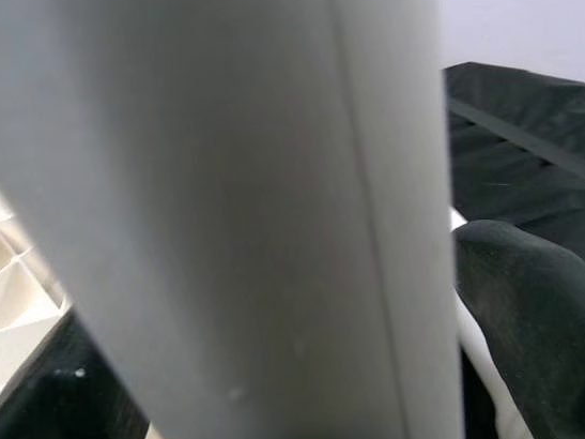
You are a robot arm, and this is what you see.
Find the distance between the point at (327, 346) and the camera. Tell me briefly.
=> That's 0.061 m.
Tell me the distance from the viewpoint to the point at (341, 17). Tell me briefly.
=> 0.044 m from the camera.
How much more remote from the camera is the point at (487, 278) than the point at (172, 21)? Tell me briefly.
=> 0.033 m more distance.
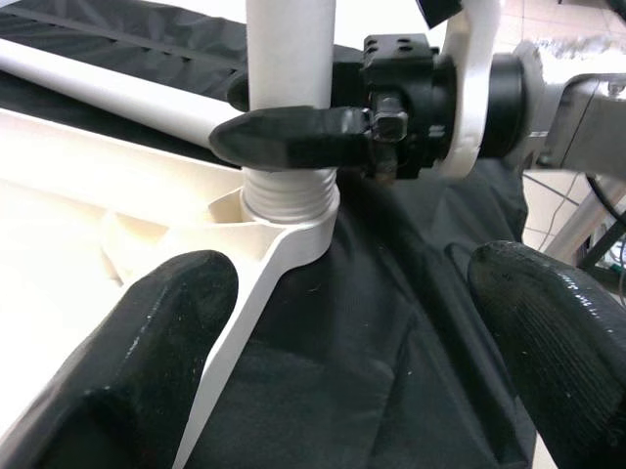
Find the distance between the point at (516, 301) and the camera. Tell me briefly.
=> That's 0.079 m.
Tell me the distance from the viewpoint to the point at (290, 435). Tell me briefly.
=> 0.182 m from the camera.
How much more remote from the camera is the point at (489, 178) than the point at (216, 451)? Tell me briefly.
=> 0.134 m more distance.
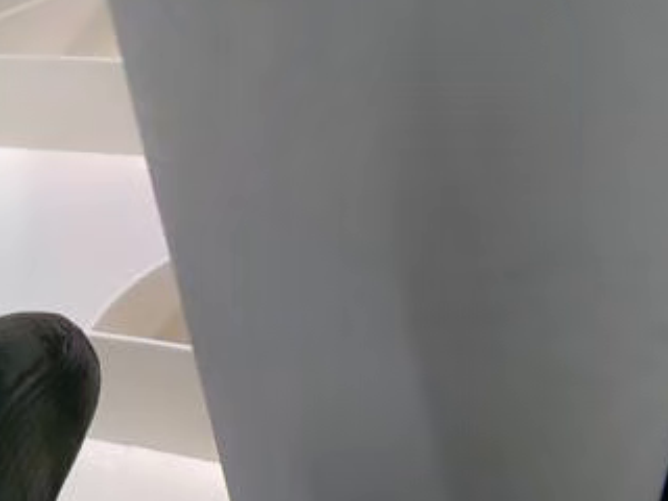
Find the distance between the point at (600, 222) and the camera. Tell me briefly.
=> That's 0.054 m.
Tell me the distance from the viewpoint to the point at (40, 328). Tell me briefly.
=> 0.088 m from the camera.
